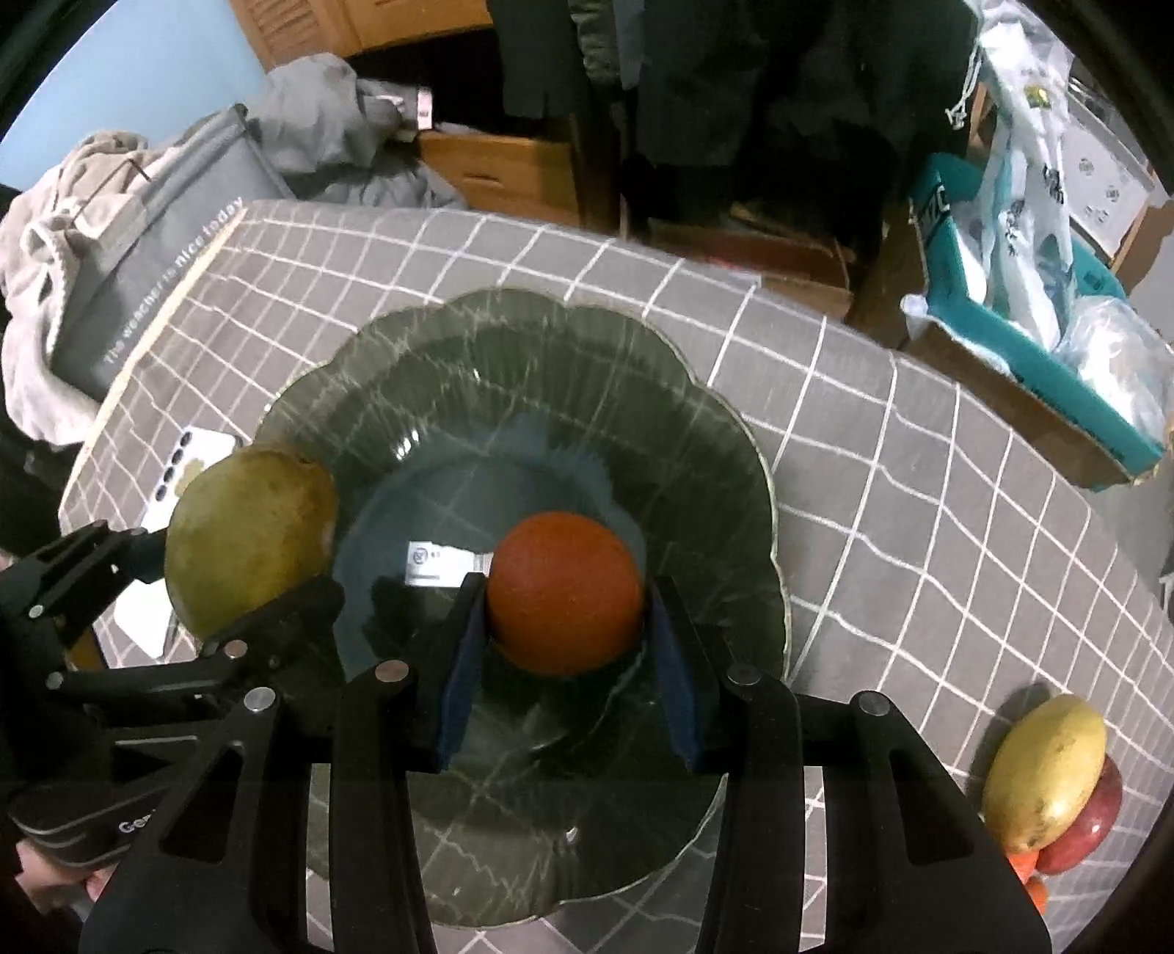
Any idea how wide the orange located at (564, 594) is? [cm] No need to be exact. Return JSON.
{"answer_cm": 4}
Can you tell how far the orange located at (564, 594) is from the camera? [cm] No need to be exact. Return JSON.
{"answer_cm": 11}
